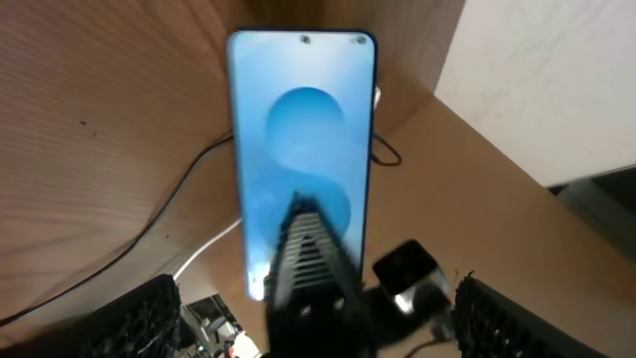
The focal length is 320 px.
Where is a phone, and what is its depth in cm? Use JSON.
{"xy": [301, 71], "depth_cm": 15.8}
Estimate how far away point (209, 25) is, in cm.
21.5
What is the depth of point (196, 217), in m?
0.425
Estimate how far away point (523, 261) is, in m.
0.756
